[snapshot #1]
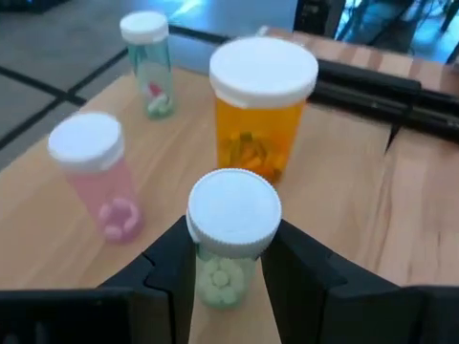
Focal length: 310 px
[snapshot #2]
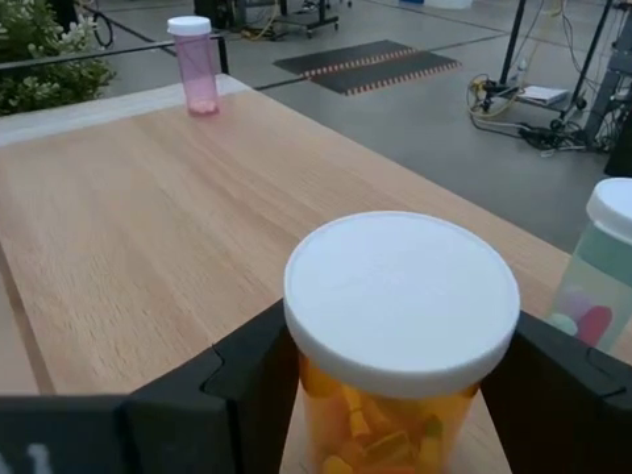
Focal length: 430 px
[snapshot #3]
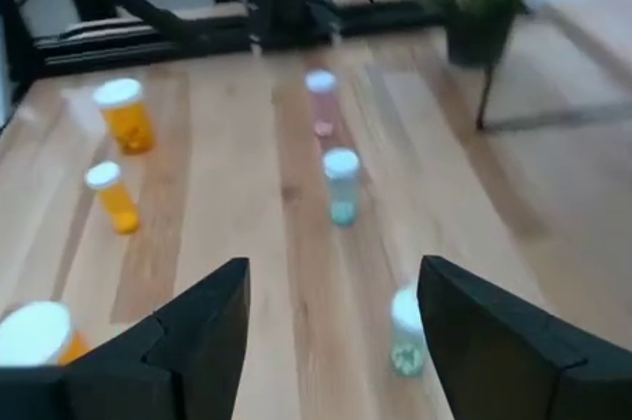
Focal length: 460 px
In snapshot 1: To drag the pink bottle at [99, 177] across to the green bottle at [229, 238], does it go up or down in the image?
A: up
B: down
B: down
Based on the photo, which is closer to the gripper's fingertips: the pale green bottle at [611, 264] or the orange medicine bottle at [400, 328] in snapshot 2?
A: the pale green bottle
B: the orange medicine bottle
B: the orange medicine bottle
